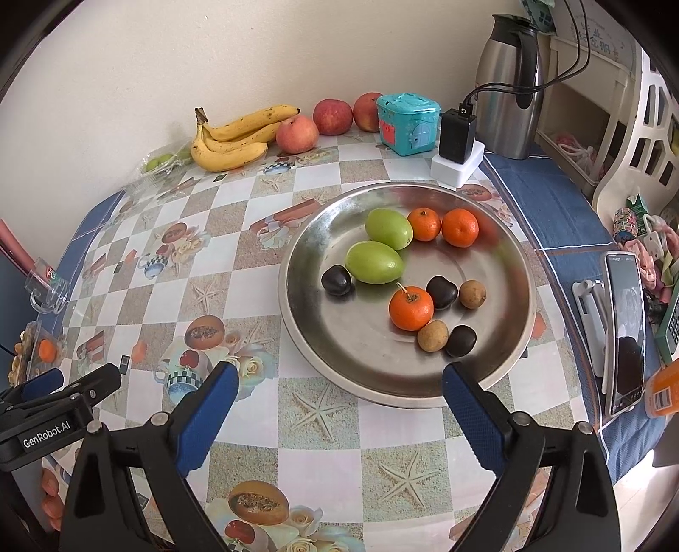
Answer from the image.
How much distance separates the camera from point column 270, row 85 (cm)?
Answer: 39.0
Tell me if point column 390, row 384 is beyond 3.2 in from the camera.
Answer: yes
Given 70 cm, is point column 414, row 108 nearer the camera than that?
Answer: yes
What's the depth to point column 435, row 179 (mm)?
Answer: 319
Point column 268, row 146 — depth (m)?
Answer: 0.432
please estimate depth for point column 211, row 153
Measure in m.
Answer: 0.392
